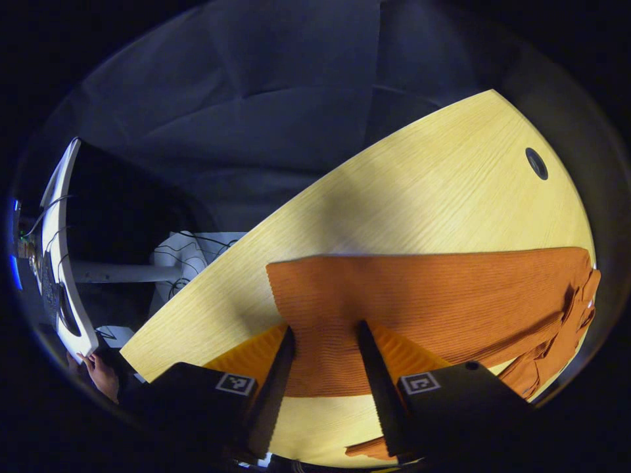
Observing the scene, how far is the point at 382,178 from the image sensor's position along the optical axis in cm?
15.3

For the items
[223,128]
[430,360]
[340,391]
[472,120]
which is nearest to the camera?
[430,360]

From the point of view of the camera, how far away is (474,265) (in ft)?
0.425

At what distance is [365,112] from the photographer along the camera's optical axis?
38.2 centimetres

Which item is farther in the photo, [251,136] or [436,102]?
[251,136]

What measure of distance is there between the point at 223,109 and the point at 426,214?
43.1cm

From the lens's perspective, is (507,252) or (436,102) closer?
(507,252)

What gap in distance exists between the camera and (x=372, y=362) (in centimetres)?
9.0

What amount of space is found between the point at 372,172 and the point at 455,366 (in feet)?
0.512

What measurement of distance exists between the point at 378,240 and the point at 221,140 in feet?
1.510

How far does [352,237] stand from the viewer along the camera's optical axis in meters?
0.144

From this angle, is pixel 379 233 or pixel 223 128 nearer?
pixel 379 233

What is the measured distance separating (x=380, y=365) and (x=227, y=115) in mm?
497

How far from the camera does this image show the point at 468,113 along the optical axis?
0.171 meters

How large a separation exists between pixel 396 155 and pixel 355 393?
22.3cm

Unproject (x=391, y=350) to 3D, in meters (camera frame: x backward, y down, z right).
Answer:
(-0.091, 0.069, 0.039)

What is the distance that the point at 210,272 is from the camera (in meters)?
0.143

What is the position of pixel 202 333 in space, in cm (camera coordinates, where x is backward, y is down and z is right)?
(-13.4, 8.6, -9.3)

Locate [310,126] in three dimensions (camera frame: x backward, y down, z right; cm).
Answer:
(-42.5, -28.9, -1.6)

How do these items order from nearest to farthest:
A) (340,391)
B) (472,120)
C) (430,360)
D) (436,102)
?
(430,360)
(340,391)
(472,120)
(436,102)

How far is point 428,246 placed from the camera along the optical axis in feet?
0.459

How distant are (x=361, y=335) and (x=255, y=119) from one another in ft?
1.550

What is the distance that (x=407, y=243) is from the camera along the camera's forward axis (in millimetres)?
141
